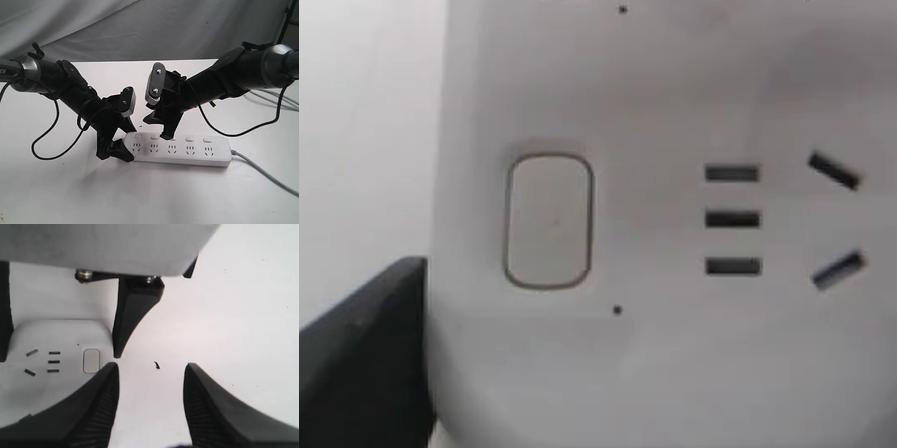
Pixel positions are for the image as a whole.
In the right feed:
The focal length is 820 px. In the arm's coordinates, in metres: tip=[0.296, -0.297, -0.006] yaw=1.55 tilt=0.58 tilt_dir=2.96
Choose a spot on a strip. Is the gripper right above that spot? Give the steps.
Strip: at (683, 96)
Spot straight below the gripper: (690, 345)
Offset right in the image: about -0.003 m
Offset up in the image: about 0.032 m
Image right, in the arm's axes = (cos(yaw), sin(yaw)) = (cos(1.55), sin(1.55)) = (0.021, 1.000)
Image up, in the arm's axes = (-sin(yaw), cos(yaw)) = (-1.000, 0.021)
Move = offset right * image right + offset up * image up = -0.003 * (0.021, 1.000) + 0.032 * (-1.000, 0.021) = (-0.032, -0.002) m
Target = tip + move = (0.296, -0.297) + (-0.032, -0.002) = (0.264, -0.299) m
Distance to move = sqrt((-0.032)^2 + (-0.002)^2) = 0.032 m
Lined up (within 0.02 m)? 0.032 >= 0.02, so no
